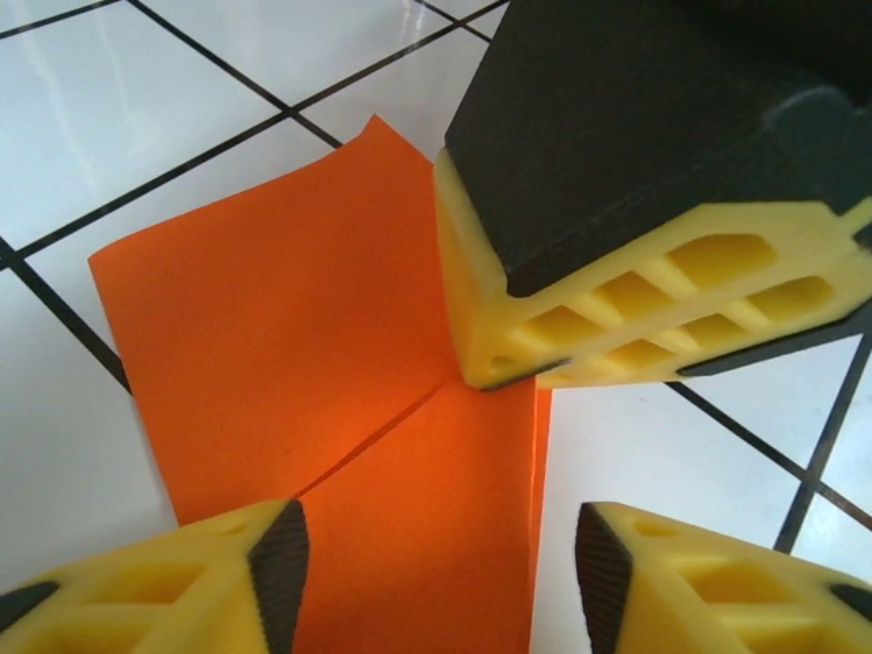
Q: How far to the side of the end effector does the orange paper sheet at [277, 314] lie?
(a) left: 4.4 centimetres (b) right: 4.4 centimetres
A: a
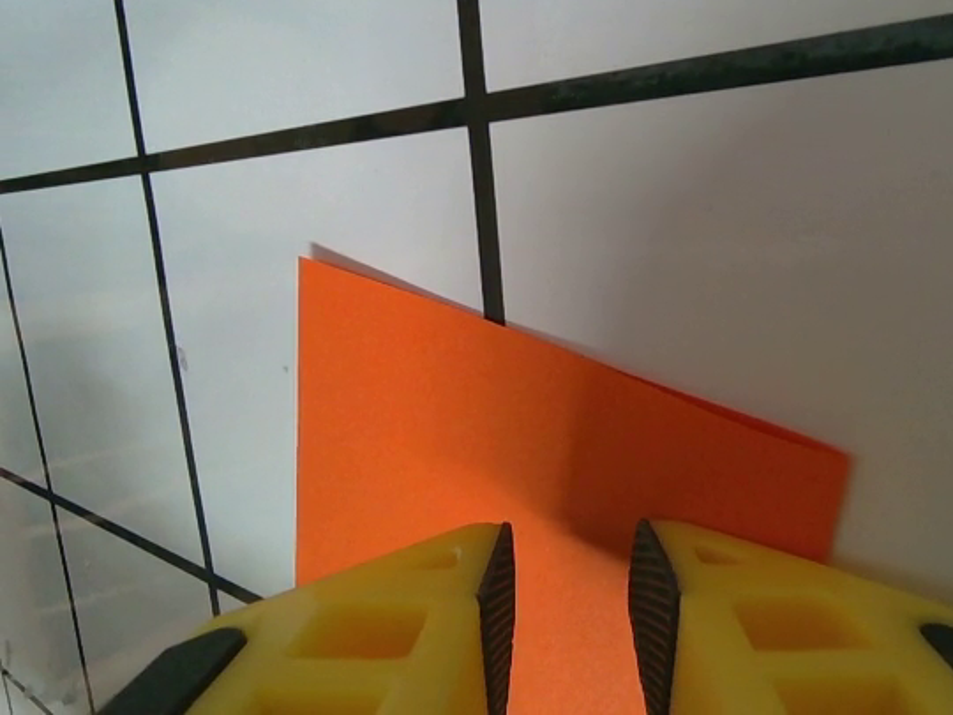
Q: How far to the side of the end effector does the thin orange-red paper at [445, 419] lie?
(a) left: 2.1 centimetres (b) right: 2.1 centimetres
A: a
